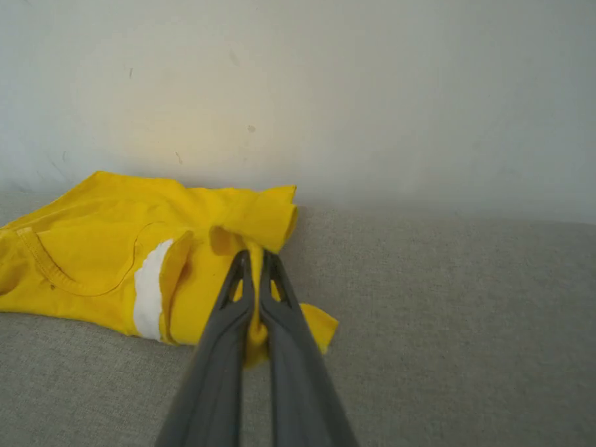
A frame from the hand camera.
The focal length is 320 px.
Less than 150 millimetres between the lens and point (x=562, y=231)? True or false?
False.

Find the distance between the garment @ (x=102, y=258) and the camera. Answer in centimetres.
The garment @ (x=102, y=258) sits about 25.9 centimetres away.

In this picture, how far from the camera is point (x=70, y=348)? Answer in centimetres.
The depth is 22.1 centimetres.

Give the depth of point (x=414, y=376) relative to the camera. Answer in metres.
About 0.212 metres.

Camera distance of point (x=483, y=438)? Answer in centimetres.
Looks like 18.8 centimetres.

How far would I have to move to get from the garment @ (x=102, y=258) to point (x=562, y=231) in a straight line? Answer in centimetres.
About 41.9 centimetres, straight-line.

